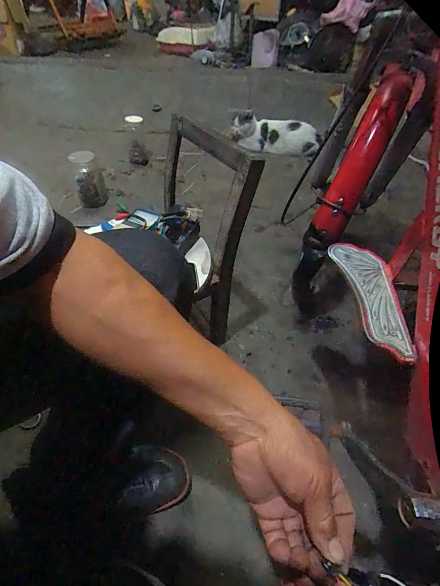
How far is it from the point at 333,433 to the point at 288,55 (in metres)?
2.36

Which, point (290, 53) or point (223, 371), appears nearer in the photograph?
point (223, 371)

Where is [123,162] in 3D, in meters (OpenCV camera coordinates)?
(-0.409, -0.553, 1.330)

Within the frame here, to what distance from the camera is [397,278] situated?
405mm

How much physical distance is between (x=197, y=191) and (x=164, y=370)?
3.422 feet

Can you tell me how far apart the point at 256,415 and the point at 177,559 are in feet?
1.23

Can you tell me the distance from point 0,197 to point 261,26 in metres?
2.33

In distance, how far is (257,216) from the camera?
1134 millimetres

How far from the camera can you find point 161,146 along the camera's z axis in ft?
4.72

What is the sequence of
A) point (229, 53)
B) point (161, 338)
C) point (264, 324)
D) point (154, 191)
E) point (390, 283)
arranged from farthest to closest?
point (229, 53), point (154, 191), point (264, 324), point (390, 283), point (161, 338)

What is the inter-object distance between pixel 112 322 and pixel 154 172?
46.58 inches

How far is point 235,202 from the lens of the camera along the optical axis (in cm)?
50.3

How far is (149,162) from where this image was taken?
4.541 feet

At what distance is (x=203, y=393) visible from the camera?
0.26 meters

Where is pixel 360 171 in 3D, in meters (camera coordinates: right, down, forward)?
(0.246, -0.213, 0.549)

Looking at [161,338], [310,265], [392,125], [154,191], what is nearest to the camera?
[161,338]

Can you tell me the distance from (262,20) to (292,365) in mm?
2139

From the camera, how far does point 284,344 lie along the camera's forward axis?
2.369 ft

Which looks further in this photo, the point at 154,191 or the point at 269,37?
the point at 269,37

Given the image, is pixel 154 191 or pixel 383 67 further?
pixel 154 191

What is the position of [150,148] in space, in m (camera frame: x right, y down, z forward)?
(-0.322, -0.671, 1.451)

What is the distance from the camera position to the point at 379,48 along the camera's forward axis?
476 millimetres

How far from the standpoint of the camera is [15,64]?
1.89 metres
